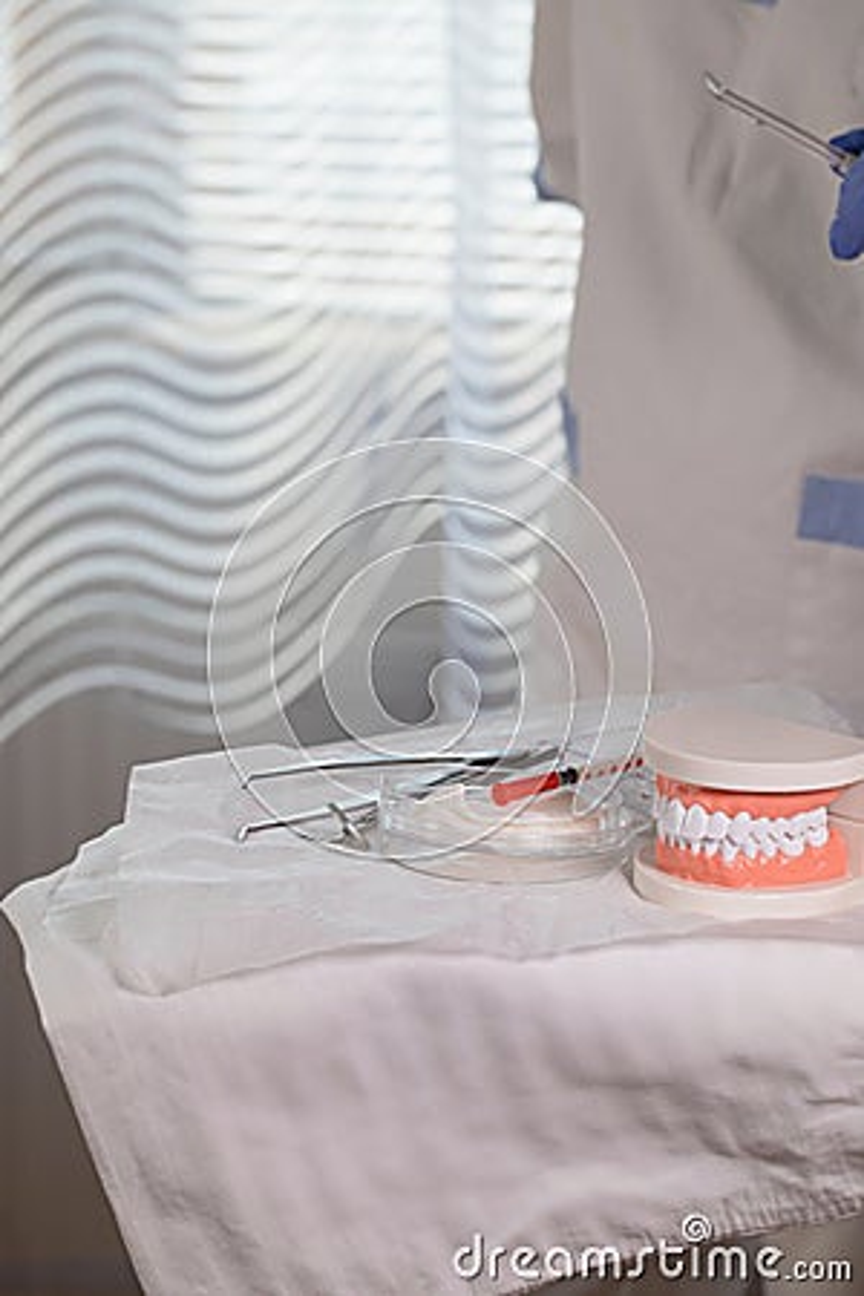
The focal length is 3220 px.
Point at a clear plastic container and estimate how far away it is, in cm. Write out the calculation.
Position in the image: (505, 833)
Endpoints: (378, 828), (632, 839)
Size in pixels = sqrt((632 - 378)^2 + (839 - 828)^2) = 254 px
Real size: about 9.5 cm
Depth = focal length * real size / size in pixels = 3220 * 9.5 / 254 = 120.4 cm
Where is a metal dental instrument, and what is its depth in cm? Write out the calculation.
Position in the image: (370, 802)
Endpoints: (240, 828), (557, 747)
Size in pixels = sqrt((557 - 240)^2 + (828 - 747)^2) = 327 px
Real size: about 12.8 cm
Depth = focal length * real size / size in pixels = 3220 * 12.8 / 327 = 126.0 cm
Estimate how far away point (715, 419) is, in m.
1.587
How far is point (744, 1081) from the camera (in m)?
1.092
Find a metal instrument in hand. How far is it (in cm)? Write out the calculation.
Position in the image: (781, 125)
Endpoints: (707, 82), (851, 165)
Size in pixels = sqrt((851 - 707)^2 + (165 - 82)^2) = 166 px
Real size: about 6.7 cm
Depth = focal length * real size / size in pixels = 3220 * 6.7 / 166 = 130.0 cm
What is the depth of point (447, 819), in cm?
121.2
